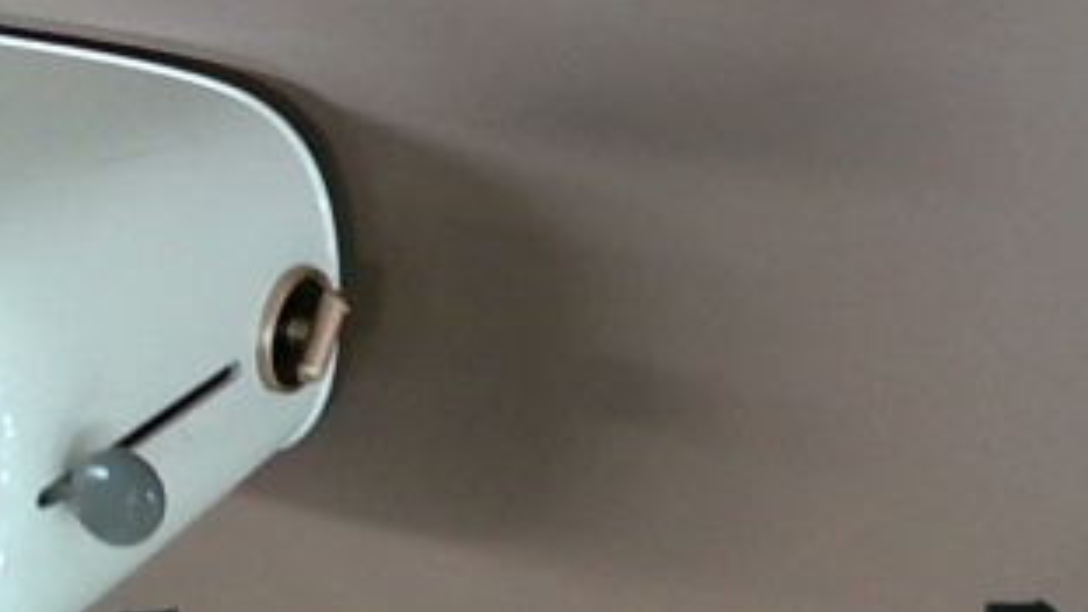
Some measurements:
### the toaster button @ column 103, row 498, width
2.5 centimeters or so.

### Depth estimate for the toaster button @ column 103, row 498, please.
Roughly 31.8 centimeters.

